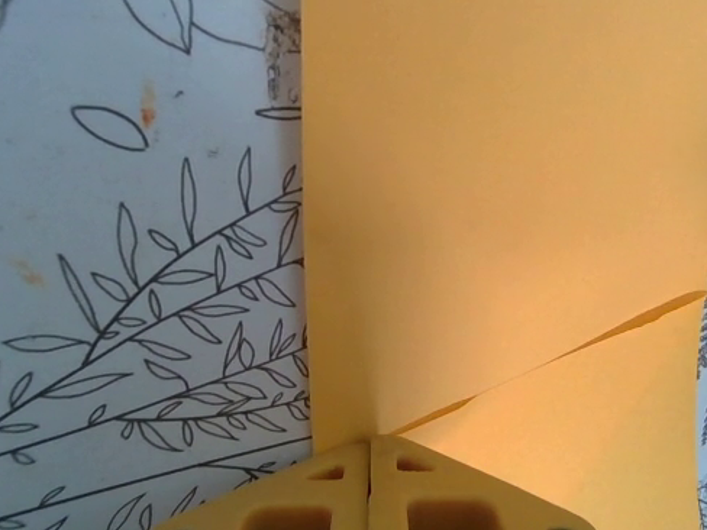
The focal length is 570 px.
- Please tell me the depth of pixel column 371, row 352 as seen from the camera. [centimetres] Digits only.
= 8.4
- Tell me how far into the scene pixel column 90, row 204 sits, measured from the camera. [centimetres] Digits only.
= 5.8
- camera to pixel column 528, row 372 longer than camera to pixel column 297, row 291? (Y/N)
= Y
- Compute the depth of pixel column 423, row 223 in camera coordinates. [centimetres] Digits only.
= 8.0
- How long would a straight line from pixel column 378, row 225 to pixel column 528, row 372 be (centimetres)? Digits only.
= 4.8
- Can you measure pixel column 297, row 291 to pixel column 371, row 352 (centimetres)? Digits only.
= 1.7
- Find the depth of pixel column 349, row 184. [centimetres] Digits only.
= 7.2
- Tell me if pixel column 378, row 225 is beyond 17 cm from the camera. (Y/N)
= N
